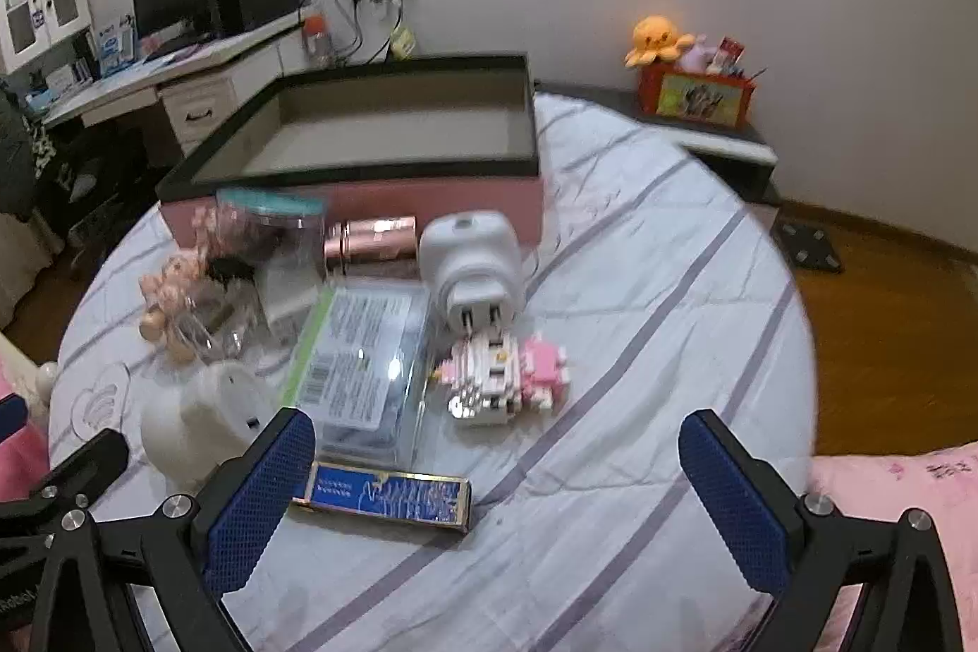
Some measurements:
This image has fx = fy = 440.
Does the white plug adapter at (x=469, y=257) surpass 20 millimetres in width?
Yes

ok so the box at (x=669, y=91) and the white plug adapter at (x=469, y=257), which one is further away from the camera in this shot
The box

